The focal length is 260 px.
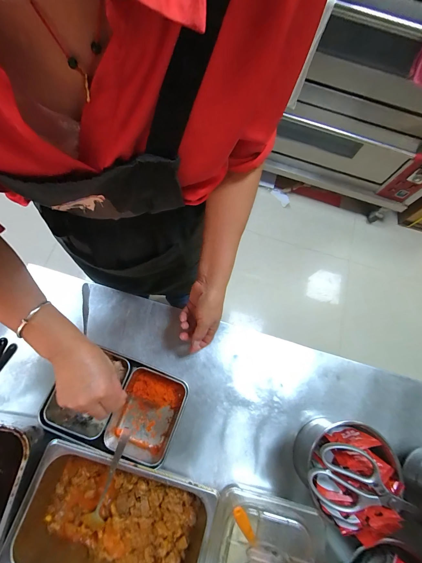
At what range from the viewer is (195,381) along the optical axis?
0.511m

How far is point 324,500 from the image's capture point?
38.9 cm

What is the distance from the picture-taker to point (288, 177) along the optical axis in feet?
5.374

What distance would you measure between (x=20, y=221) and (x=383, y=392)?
2.645 feet

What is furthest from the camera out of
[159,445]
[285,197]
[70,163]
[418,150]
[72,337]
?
[285,197]

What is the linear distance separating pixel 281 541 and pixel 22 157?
0.560 meters

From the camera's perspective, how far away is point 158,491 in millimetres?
405

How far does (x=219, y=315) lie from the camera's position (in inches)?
17.57

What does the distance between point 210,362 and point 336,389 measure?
270 millimetres

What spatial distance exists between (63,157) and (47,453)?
40.8 cm

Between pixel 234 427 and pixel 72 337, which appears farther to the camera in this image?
pixel 234 427

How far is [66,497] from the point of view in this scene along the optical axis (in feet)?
1.316

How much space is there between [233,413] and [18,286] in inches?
16.41

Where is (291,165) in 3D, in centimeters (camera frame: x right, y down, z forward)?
(50.8, -72.6, 162.5)

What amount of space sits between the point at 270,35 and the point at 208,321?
1.146 ft

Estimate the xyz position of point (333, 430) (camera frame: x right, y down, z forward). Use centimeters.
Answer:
(21.4, 26.0, 45.1)

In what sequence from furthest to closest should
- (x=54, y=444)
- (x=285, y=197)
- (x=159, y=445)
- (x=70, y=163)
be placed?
(x=285, y=197), (x=159, y=445), (x=54, y=444), (x=70, y=163)

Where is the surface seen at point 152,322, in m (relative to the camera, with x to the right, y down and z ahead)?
(-0.122, 0.086, 0.542)

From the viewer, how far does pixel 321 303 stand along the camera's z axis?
4.888 ft

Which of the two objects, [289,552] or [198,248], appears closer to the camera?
[289,552]

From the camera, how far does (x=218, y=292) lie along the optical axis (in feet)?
1.391

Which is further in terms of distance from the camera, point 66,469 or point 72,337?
point 66,469

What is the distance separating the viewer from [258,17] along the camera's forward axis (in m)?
0.177
